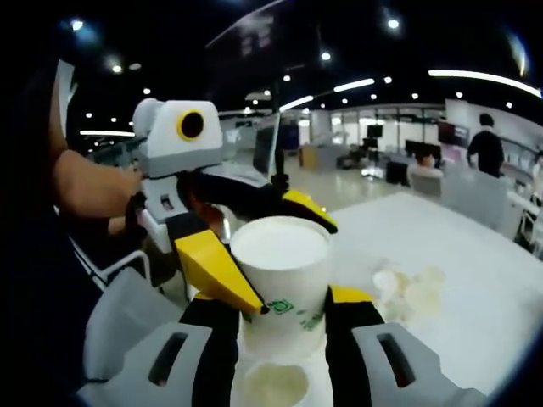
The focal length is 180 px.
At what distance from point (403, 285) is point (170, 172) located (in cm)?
37.3

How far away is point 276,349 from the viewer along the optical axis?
0.291 ft

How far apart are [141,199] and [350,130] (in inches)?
236.05

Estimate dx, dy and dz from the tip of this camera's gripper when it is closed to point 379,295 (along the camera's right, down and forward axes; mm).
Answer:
(160, 99, 123)

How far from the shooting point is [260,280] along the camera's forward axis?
7.5 cm

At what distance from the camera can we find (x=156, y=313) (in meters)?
0.220

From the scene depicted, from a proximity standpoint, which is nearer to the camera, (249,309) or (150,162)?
(249,309)

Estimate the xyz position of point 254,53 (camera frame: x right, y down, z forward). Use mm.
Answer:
(-90, -529, 453)

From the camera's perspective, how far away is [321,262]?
7.6cm

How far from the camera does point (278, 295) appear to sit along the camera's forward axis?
0.246ft

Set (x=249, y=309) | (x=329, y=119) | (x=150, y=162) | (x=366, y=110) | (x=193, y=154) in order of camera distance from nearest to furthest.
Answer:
(x=249, y=309) < (x=150, y=162) < (x=193, y=154) < (x=366, y=110) < (x=329, y=119)

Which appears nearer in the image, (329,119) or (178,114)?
(178,114)

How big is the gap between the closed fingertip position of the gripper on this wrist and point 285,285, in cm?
6.0

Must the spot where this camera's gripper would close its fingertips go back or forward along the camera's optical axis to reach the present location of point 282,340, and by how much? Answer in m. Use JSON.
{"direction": "back", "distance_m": 0.042}

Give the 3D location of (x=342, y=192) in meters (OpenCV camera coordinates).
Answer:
(1.341, -0.291, 3.769)

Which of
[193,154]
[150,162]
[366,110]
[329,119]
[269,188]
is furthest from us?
[329,119]

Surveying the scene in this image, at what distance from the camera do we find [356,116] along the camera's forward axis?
4803mm

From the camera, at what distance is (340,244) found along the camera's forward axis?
1.727 ft

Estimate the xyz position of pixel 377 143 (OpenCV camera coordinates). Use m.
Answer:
(2.602, -1.677, 4.124)

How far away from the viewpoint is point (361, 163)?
16.048ft

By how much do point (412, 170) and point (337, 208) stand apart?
167.7cm

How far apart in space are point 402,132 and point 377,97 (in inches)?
52.13

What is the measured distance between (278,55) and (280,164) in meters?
0.434

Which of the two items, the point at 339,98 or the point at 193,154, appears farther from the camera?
the point at 339,98

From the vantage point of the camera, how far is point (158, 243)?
0.308ft

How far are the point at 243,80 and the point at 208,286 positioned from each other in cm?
68.6

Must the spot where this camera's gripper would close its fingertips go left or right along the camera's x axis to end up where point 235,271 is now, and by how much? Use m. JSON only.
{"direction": "left", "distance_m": 0.032}
